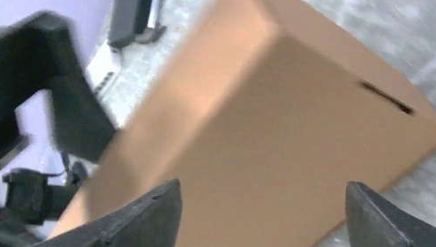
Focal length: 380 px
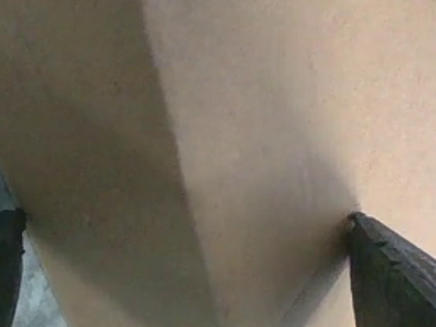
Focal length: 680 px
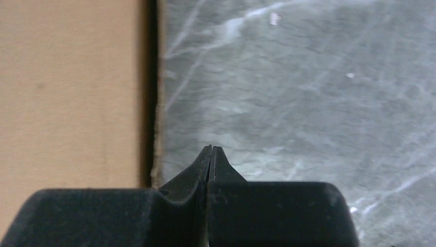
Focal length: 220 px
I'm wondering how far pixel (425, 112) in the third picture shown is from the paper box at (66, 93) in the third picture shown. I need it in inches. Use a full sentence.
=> Between the paper box at (66, 93) in the third picture shown and pixel (425, 112) in the third picture shown, the distance is 11.6 inches.
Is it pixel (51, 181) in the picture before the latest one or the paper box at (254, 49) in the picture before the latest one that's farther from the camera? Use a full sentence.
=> From the camera's viewpoint, the farther of pixel (51, 181) in the picture before the latest one and the paper box at (254, 49) in the picture before the latest one is pixel (51, 181) in the picture before the latest one.
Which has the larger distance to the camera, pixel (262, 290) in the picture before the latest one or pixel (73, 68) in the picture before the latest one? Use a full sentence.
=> Looking at pixel (262, 290) in the picture before the latest one and pixel (73, 68) in the picture before the latest one, the one further back is pixel (262, 290) in the picture before the latest one.
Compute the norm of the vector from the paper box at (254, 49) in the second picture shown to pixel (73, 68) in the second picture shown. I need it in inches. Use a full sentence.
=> Measured point to point, the paper box at (254, 49) in the second picture shown and pixel (73, 68) in the second picture shown are 1.1 inches apart.
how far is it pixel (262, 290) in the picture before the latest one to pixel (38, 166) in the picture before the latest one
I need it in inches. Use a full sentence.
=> The direct distance between pixel (262, 290) in the picture before the latest one and pixel (38, 166) in the picture before the latest one works out to 1.9 inches.
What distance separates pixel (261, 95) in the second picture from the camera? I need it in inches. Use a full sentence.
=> Pixel (261, 95) in the second picture is at a depth of 4.4 inches.
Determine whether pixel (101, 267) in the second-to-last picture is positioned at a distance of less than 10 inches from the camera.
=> yes
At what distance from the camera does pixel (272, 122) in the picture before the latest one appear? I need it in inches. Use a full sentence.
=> As far as I can tell, pixel (272, 122) in the picture before the latest one is 4.6 inches from the camera.
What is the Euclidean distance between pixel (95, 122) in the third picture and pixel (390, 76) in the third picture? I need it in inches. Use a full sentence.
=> Taking depth into account, pixel (95, 122) in the third picture and pixel (390, 76) in the third picture are 9.4 inches apart.
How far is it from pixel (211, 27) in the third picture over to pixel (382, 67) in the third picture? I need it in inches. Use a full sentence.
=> A straight line from pixel (211, 27) in the third picture to pixel (382, 67) in the third picture would be 5.5 inches long.
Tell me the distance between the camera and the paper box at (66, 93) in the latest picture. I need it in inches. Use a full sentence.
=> Measured from the camera, the paper box at (66, 93) in the latest picture is 6.5 inches away.
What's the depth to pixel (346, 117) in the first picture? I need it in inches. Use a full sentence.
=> Looking through the camera, pixel (346, 117) in the first picture is about 8.0 inches away.
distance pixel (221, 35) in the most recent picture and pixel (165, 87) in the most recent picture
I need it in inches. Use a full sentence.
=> Going straight from pixel (221, 35) in the most recent picture to pixel (165, 87) in the most recent picture covers 2.2 inches.
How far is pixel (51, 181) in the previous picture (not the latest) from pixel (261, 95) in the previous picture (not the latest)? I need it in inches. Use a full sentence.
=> The vector from pixel (51, 181) in the previous picture (not the latest) to pixel (261, 95) in the previous picture (not the latest) has a length of 1.9 inches.
